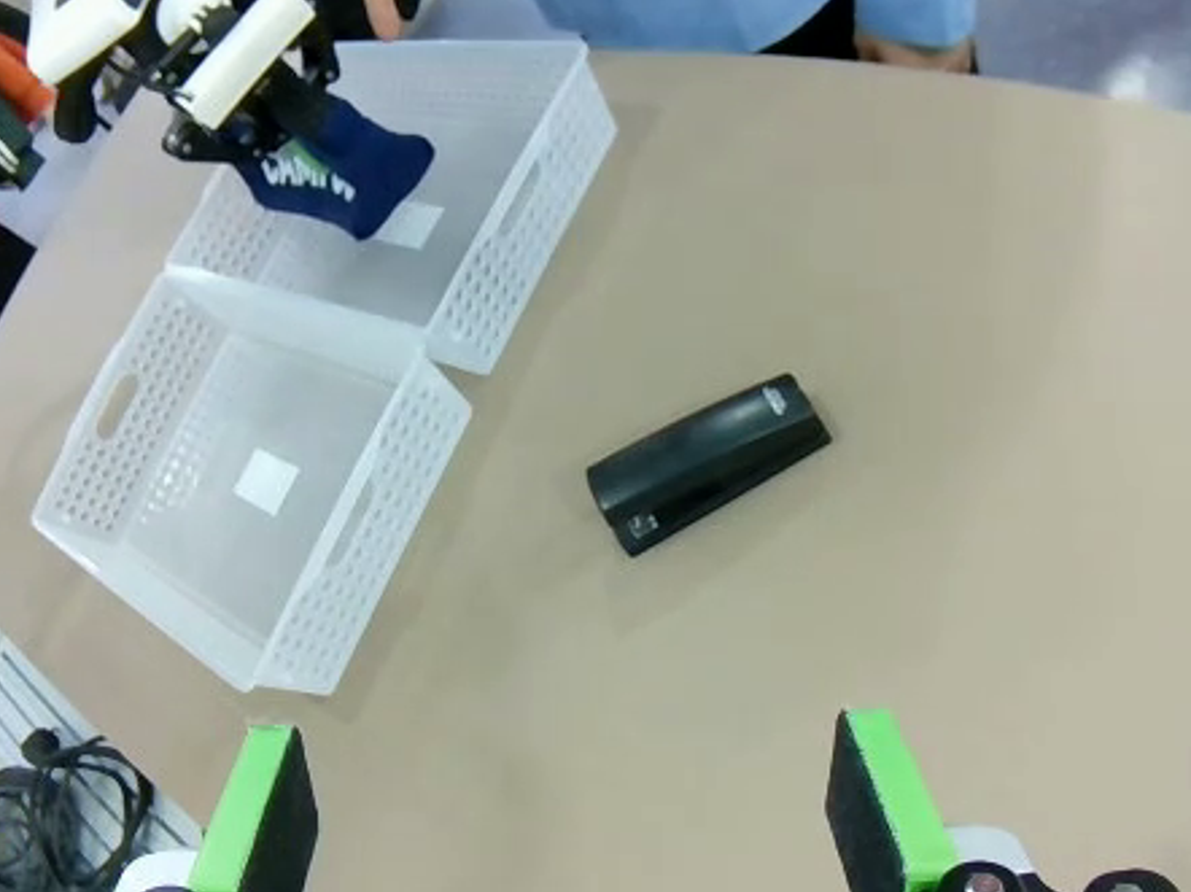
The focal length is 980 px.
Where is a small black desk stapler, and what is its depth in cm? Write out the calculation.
Pixel: (710, 464)
Edges: (605, 515), (806, 399)
Size in pixels = √((806 − 605)² + (515 − 399)²) = 232 px
True size ≈ 11.0 cm
Depth = focal length × true size / size in pixels = 980 × 11.0 / 232 = 46.5 cm
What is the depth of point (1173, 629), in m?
0.362
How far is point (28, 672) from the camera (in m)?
0.924
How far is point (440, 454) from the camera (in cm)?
56.8
